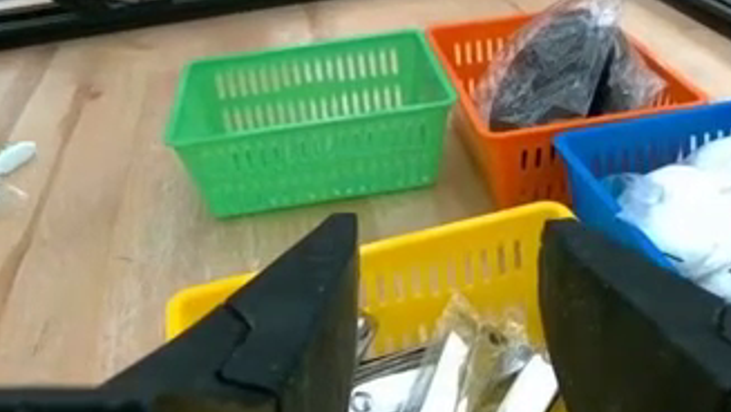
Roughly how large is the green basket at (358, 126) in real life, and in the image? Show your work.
Real size: about 14.5 cm
Edge pixels: (169, 144), (450, 103)
Size in the image = sqrt((450 - 169)^2 + (144 - 103)^2) = 284 px
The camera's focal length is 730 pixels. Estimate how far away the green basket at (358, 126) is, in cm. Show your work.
Distance from the camera = focal length * real size / size in the image = 730 * 14.5 / 284 = 37.3 cm
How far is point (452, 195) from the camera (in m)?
0.398
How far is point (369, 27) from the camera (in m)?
0.653
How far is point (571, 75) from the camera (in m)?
0.368
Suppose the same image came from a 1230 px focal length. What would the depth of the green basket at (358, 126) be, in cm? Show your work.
Distance from the camera = focal length * real size / size in the image = 1230 * 14.5 / 284 = 62.8 cm
